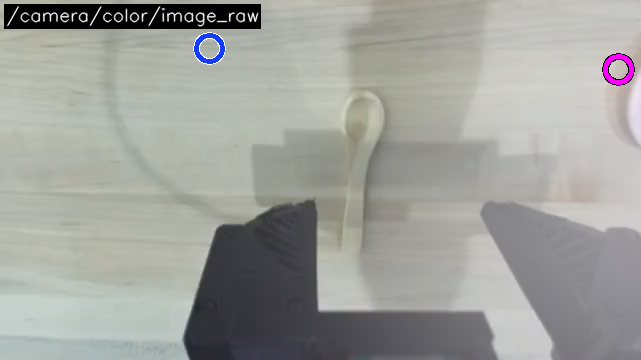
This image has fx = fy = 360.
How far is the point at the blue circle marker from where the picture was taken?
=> 0.201 meters
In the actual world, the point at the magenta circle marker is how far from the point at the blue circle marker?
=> 0.221 meters
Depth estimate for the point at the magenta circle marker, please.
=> 0.195 meters
